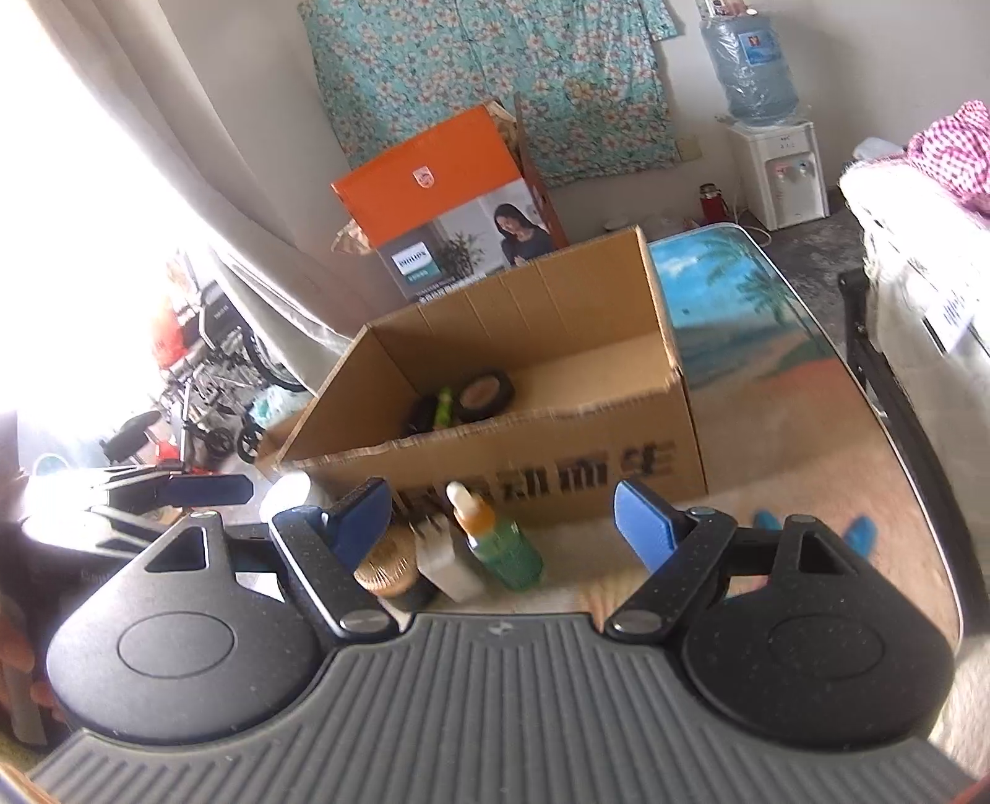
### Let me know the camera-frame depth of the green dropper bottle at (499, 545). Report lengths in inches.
Roughly 10.5 in from the viewpoint.

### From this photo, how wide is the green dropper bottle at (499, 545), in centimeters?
Maybe 3.1 cm.

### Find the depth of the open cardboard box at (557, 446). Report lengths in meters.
Looks like 0.265 m.

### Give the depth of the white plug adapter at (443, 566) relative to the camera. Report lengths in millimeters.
283 mm, roughly.

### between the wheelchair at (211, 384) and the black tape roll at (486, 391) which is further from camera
Probably the wheelchair.

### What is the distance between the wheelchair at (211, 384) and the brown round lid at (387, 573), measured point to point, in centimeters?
roughly 178.1 cm

